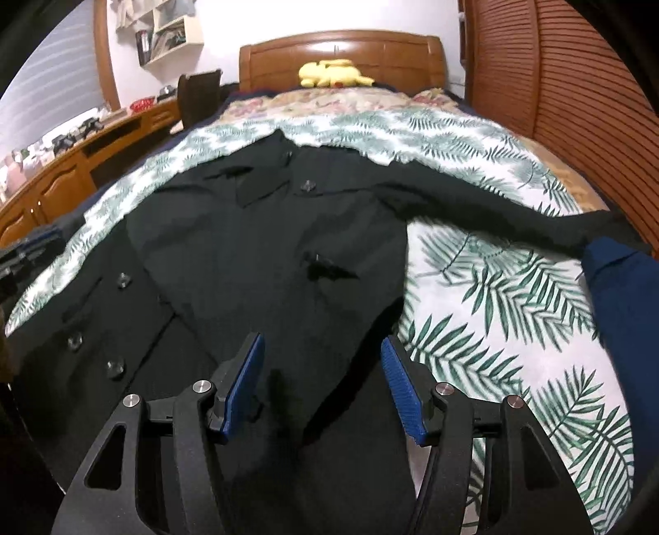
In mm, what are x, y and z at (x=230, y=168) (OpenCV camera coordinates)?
(-178, -201, 440)

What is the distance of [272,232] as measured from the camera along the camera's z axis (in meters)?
0.28

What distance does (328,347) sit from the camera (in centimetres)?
15.3

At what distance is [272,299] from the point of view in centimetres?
19.0

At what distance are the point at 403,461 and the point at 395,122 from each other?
78.2 cm

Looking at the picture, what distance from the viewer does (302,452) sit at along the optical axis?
11.4 cm

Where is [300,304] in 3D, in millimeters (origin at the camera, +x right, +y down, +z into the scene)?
(-15, 23, 181)

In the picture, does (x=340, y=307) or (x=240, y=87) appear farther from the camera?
(x=240, y=87)

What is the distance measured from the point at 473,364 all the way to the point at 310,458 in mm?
128

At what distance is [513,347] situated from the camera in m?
0.15

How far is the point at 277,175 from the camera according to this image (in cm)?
39.9

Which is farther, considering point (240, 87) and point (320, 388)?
point (240, 87)

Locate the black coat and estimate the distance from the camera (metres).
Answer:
(255, 256), 0.247 metres

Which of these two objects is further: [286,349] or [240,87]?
[240,87]

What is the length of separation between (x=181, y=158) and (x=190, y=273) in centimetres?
63.9

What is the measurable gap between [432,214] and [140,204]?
1.593 ft

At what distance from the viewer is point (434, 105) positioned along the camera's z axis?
3.521ft

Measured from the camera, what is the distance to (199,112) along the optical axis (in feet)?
3.82
